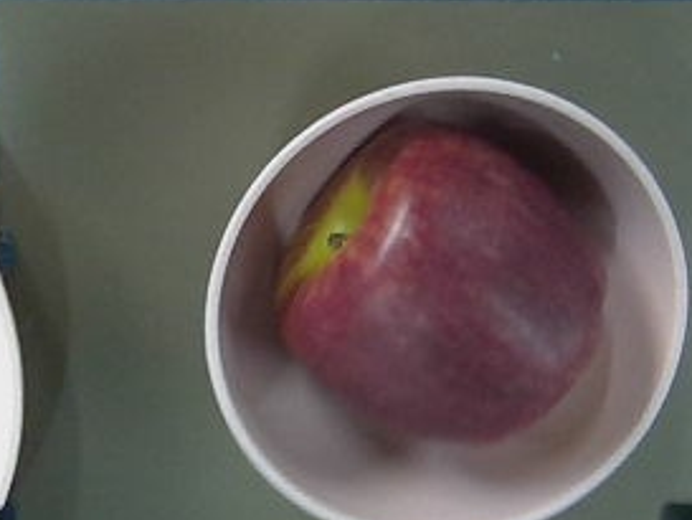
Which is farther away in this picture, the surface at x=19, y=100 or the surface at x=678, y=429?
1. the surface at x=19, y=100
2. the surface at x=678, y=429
2
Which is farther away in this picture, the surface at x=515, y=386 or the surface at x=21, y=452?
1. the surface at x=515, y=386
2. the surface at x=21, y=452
2
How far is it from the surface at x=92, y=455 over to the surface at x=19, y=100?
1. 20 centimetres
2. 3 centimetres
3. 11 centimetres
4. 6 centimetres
3
